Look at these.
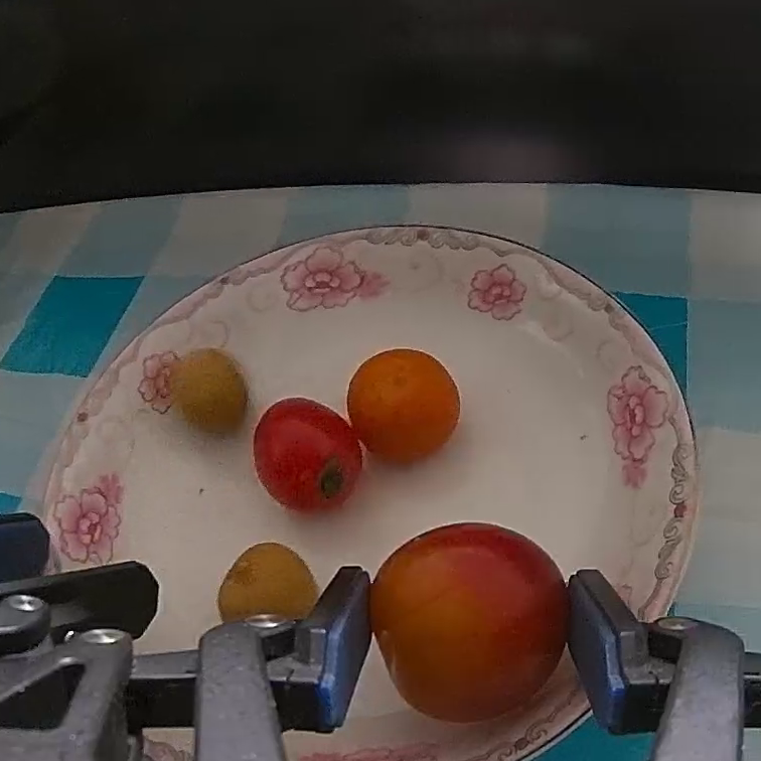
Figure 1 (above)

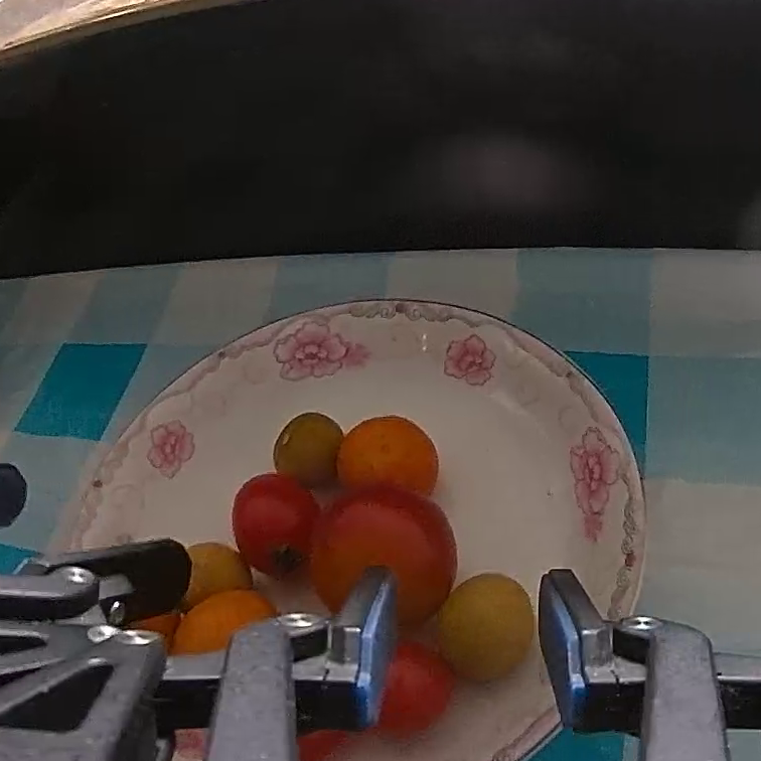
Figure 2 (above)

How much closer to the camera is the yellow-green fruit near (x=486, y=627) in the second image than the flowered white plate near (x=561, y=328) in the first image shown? 3.1 centimeters.
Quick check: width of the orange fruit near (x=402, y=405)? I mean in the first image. 3.1 centimeters.
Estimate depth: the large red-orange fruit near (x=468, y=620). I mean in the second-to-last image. 12.5 centimeters.
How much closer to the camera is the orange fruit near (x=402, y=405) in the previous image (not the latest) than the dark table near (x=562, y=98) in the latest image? 4.5 centimeters.
